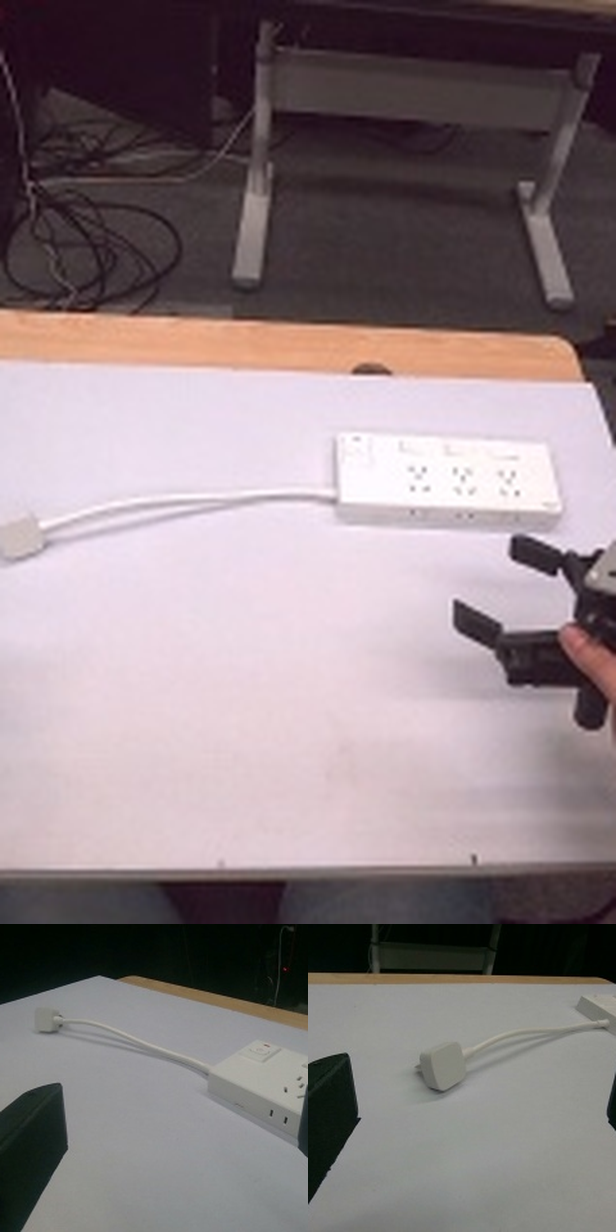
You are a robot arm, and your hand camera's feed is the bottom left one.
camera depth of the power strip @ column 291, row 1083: 24.2 centimeters
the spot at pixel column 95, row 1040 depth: 40.2 centimeters
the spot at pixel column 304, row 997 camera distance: 167.7 centimeters
